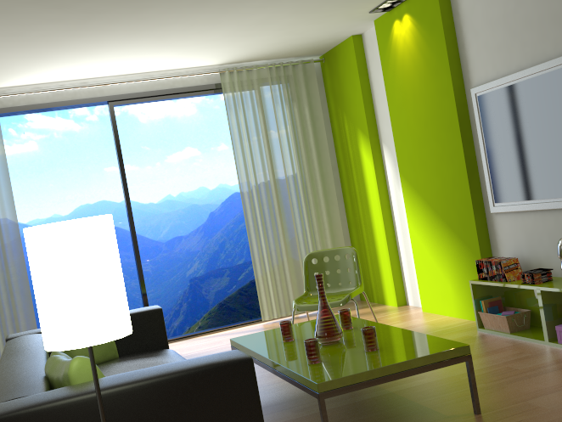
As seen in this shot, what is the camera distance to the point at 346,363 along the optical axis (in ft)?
12.1

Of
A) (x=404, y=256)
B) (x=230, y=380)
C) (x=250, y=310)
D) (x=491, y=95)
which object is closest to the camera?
(x=230, y=380)

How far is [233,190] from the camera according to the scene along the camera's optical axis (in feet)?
45.0

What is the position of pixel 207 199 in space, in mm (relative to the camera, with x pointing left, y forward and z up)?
(1332, 13707, 215)

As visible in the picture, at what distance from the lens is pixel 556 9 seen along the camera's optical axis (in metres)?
4.60

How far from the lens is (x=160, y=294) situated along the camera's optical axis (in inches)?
534

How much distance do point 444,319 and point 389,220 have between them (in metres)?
1.34

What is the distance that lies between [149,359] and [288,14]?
2.95 meters

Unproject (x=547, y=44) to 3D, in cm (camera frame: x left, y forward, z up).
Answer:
(-168, 473, 105)

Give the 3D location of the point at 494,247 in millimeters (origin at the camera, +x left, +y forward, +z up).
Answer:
(-1615, 5663, -276)

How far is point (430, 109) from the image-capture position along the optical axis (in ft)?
19.7

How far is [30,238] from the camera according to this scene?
2370mm

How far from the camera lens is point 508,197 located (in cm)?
533

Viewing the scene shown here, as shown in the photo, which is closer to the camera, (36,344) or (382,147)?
(36,344)

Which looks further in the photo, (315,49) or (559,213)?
(315,49)

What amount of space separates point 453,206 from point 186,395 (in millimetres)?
3636

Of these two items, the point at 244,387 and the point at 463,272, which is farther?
the point at 463,272

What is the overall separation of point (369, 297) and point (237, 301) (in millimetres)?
6219

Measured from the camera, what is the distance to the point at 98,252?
2.37 m

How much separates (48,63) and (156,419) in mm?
4272

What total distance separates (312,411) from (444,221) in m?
2.45

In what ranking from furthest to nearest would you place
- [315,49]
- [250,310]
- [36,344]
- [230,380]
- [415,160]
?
[250,310] > [315,49] > [415,160] > [36,344] > [230,380]

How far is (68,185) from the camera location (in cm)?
1317
